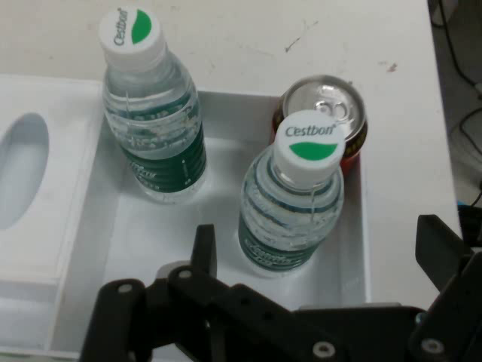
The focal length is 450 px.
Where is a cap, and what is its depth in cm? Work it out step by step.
Position in the image: (309, 148)
Endpoints: (282, 172), (334, 120)
Apparent size = sqrt((334 - 282)**2 + (172 - 120)**2) = 74 px
True size ~ 3.4 cm
Distance = focal length * true size / apparent size = 450 * 3.4 / 74 = 20.7 cm
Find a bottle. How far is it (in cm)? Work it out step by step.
Position in the image: (151, 102)
Endpoints: (109, 125), (192, 83)
Apparent size = sqrt((192 - 109)**2 + (125 - 83)**2) = 93 px
True size ~ 5.8 cm
Distance = focal length * true size / apparent size = 450 * 5.8 / 93 = 28.1 cm
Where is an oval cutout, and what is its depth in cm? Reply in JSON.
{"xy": [24, 146], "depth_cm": 40.4}
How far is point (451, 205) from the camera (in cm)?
39.9
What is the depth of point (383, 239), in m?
0.39
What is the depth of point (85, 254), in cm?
31.9
